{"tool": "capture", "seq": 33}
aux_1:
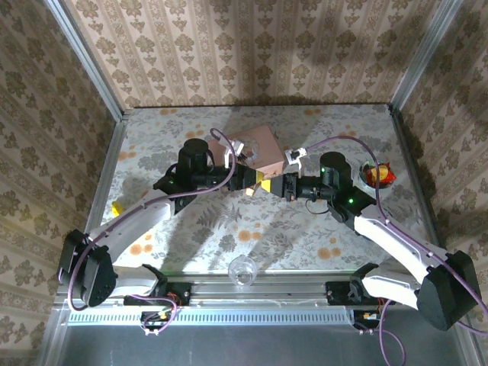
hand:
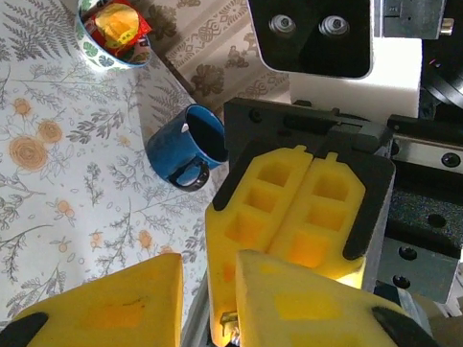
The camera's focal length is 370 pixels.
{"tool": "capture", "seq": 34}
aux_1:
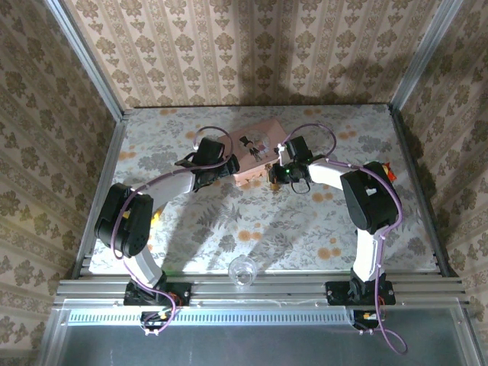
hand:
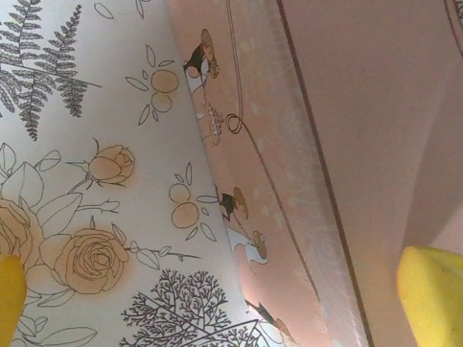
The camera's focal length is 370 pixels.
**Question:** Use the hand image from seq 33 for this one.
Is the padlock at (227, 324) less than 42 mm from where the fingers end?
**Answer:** Yes

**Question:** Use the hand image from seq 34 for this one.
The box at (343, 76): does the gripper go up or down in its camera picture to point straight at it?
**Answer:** Up

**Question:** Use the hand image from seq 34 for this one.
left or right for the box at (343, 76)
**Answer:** Right

